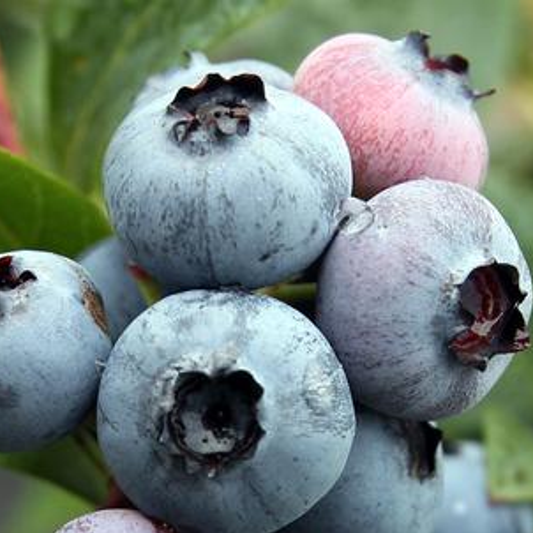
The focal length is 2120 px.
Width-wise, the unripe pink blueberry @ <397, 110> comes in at 0.5 inches.
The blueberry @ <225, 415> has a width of 0.6 inches.
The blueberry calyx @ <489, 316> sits 5.0 inches from the camera.
